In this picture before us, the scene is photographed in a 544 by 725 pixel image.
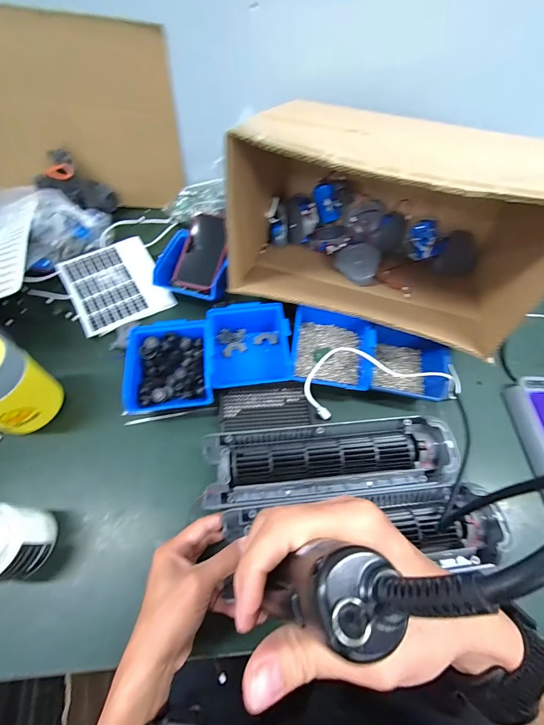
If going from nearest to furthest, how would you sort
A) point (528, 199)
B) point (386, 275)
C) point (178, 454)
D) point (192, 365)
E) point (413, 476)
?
point (528, 199), point (413, 476), point (178, 454), point (192, 365), point (386, 275)

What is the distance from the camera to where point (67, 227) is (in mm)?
588

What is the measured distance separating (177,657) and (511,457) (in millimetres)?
495

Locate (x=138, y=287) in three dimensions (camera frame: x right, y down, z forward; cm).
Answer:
(-25.7, -14.4, 59.5)

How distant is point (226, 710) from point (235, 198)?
2.017 feet

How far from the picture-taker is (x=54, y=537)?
0.375 metres

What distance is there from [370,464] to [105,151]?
769mm

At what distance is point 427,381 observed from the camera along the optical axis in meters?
0.493

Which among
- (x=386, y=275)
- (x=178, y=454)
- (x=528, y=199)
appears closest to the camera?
(x=528, y=199)

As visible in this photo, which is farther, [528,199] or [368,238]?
[368,238]

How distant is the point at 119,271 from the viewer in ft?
2.016

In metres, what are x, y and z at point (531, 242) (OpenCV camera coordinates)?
(0.469, -0.217, 0.556)

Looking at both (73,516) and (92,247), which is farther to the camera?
(92,247)

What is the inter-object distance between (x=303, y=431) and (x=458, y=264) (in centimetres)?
47.0

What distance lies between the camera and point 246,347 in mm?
525

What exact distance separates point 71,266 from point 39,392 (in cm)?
30.1

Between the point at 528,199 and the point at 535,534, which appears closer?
the point at 528,199

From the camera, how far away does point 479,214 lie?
0.579 metres

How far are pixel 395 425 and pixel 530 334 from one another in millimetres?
405

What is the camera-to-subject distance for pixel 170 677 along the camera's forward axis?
282mm

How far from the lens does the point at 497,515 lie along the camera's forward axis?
33.6 centimetres

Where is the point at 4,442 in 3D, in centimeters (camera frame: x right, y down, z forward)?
(-39.2, 11.8, 45.3)

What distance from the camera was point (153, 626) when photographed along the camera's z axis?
0.896 feet
